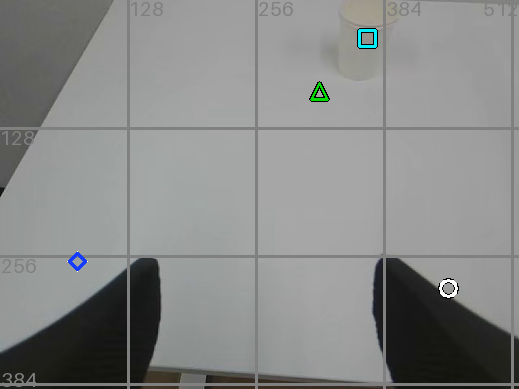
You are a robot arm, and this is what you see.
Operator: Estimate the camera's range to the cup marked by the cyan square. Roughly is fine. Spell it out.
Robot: Forty-nine centimetres.
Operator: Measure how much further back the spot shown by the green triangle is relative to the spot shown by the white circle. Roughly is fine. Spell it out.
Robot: Seventeen centimetres.
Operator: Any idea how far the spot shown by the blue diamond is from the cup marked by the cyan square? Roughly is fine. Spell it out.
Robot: Forty-one centimetres.
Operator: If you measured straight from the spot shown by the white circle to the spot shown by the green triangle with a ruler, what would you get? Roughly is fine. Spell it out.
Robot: Twenty-nine centimetres.
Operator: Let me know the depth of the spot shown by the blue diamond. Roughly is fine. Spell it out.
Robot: Thirty-eight centimetres.
